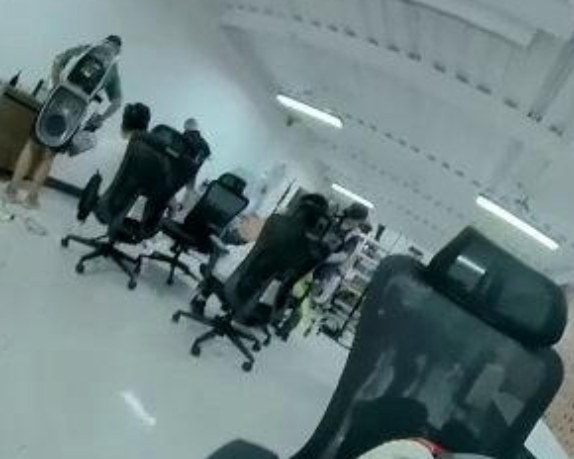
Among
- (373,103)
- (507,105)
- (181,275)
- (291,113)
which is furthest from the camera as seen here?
(291,113)

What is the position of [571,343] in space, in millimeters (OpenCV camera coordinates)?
(2826, 1048, 1948)

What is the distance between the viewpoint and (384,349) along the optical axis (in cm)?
51.8

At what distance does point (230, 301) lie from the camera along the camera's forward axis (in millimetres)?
1816

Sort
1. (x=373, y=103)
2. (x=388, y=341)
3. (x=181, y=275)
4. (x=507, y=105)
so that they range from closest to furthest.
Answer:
(x=388, y=341), (x=507, y=105), (x=181, y=275), (x=373, y=103)

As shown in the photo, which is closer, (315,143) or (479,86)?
(479,86)

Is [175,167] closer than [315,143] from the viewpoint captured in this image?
Yes

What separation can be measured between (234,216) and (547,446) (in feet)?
11.05

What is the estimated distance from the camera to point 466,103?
2367mm

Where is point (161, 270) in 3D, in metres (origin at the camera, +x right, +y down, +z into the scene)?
(-1.165, 0.328, 2.924)

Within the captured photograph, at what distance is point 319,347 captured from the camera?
3076 mm

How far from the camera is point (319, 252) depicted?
1935mm

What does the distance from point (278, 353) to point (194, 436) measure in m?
1.33

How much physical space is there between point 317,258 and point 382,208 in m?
4.05

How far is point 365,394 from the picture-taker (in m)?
0.49

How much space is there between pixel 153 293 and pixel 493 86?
3153mm

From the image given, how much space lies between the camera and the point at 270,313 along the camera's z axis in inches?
73.66

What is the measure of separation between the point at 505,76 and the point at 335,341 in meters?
3.36

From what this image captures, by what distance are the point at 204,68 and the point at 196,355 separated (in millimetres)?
3435

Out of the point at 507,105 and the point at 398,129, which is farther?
the point at 398,129

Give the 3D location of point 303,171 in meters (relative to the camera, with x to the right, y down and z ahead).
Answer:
(0.287, -1.095, 5.942)

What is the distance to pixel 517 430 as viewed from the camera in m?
0.40

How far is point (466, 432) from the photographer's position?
424 mm
